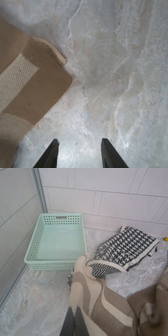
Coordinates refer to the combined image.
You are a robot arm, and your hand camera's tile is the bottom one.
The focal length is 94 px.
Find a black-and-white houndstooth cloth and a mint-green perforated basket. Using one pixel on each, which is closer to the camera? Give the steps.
Black-and-white houndstooth cloth: at (125, 246), depth ~ 49.2 cm
Mint-green perforated basket: at (31, 243), depth ~ 41.4 cm
Comparison: 41.4 < 49.2
Closer: mint-green perforated basket
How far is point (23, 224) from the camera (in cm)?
46.1
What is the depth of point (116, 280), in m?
0.40
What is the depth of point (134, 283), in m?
0.39
